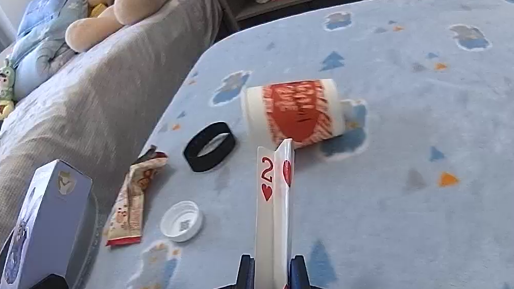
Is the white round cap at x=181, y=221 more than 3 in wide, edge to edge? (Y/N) N
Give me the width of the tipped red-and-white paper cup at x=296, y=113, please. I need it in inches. 2.3
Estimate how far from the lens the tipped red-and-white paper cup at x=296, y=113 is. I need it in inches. 10.0
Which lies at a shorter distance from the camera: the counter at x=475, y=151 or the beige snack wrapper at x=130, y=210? counter
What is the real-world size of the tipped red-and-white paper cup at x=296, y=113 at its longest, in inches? 3.3
